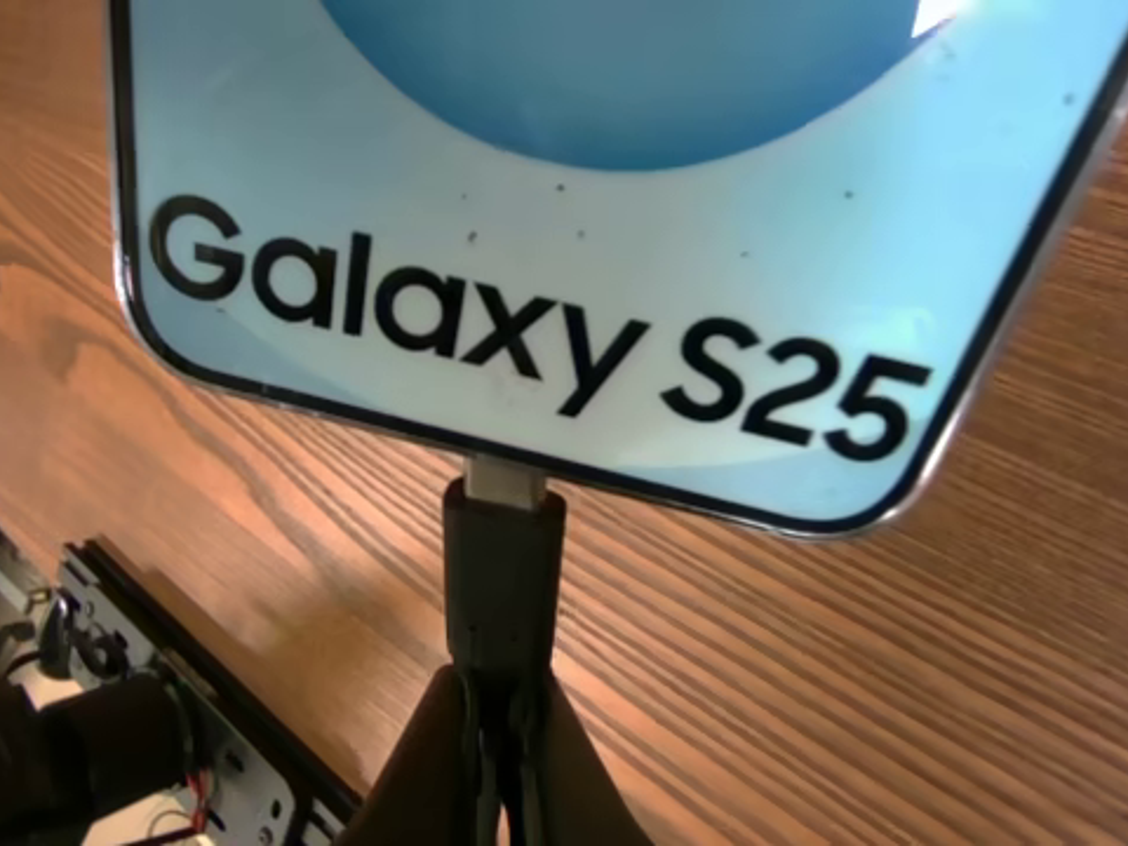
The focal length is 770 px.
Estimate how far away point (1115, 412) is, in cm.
20.9
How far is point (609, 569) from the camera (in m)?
0.30
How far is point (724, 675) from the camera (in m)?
0.27
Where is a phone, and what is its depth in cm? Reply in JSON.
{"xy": [616, 243], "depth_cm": 5.6}
